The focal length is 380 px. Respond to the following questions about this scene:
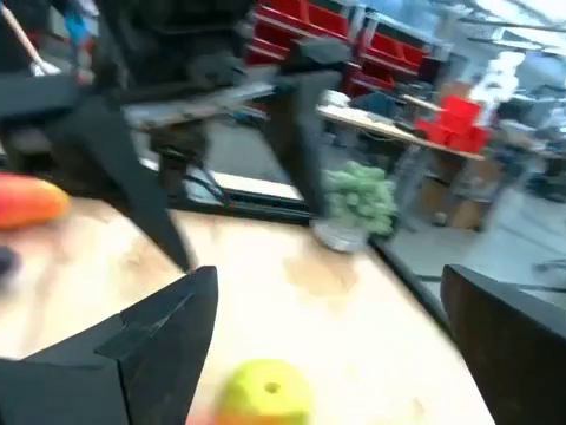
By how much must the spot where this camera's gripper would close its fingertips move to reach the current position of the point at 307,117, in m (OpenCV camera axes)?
(0.000, -0.072, 0.102)

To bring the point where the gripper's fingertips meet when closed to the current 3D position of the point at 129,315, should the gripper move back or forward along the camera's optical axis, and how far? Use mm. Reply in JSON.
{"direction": "back", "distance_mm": 35}

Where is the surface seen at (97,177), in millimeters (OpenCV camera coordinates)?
(-88, -16, 182)

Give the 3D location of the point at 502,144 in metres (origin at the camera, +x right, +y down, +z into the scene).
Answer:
(1.908, -0.587, 3.242)

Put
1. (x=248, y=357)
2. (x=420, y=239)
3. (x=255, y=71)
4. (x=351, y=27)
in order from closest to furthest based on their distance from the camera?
(x=255, y=71) < (x=248, y=357) < (x=420, y=239) < (x=351, y=27)

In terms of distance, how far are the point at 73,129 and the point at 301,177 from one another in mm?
114

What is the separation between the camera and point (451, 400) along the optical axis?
1.345 feet

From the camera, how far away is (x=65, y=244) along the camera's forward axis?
1.478ft

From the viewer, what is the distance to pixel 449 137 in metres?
2.779

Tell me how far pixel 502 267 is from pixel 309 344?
3.073 meters

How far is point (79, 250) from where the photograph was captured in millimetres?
449

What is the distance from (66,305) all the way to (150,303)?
0.353 meters

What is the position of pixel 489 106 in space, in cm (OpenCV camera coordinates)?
(163.4, -83.1, 295.3)

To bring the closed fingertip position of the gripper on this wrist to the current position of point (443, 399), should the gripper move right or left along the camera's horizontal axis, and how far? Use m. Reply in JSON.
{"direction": "right", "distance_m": 0.163}

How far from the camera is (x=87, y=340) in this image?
64 mm

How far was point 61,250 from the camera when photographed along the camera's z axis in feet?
1.444

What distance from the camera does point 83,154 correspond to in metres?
0.164

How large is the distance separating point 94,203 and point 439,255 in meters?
2.685

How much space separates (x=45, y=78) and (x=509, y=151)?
3.834m

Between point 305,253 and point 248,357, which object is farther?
point 305,253

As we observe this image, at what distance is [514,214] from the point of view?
14.817ft

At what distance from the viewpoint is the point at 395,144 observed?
3.163 metres

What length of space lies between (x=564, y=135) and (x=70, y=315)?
5598 millimetres

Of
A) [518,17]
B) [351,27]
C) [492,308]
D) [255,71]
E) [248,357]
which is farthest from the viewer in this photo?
[518,17]

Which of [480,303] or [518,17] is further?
[518,17]

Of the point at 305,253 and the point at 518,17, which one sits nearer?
the point at 305,253

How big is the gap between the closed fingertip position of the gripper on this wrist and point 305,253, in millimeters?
497
